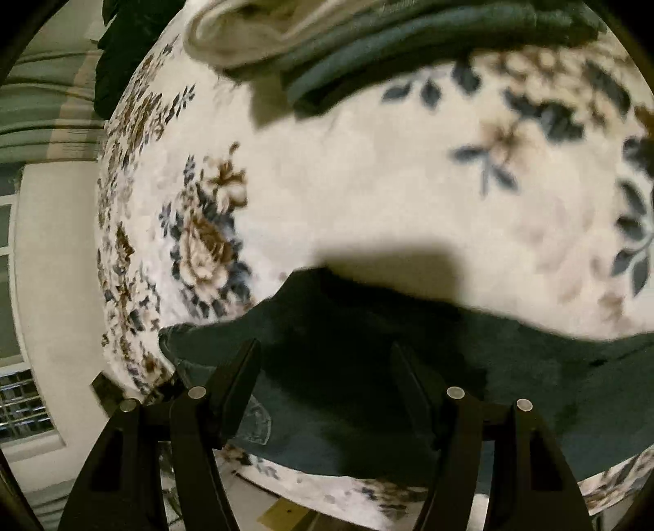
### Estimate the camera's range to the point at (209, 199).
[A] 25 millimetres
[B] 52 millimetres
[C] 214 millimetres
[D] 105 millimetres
[C] 214 millimetres

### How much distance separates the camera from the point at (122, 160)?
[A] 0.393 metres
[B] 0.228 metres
[A] 0.393 metres

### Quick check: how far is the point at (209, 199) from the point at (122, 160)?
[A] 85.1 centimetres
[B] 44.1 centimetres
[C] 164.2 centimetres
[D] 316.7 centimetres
[B] 44.1 centimetres

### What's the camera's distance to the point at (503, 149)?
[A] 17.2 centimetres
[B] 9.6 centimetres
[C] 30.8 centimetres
[B] 9.6 centimetres

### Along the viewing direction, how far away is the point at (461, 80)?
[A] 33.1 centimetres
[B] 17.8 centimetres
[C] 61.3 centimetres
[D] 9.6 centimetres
[D] 9.6 centimetres

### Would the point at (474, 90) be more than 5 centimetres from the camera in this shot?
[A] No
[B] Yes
[B] Yes

